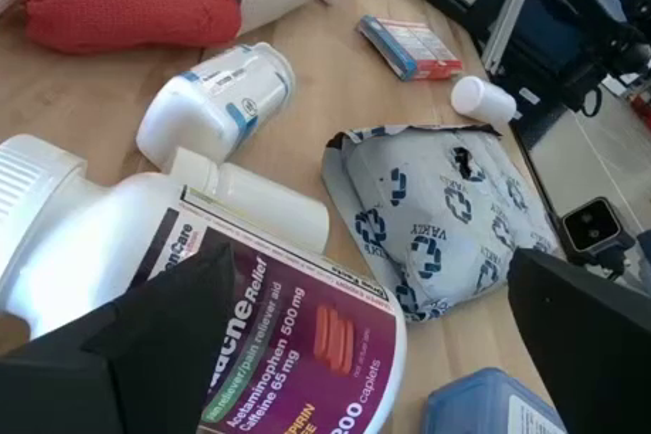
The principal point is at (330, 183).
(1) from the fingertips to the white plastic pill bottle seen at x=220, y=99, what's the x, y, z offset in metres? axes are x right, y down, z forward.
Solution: (-0.061, -0.058, 0.102)
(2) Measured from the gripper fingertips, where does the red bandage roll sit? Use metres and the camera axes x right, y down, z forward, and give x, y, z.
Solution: (-0.121, -0.105, 0.113)
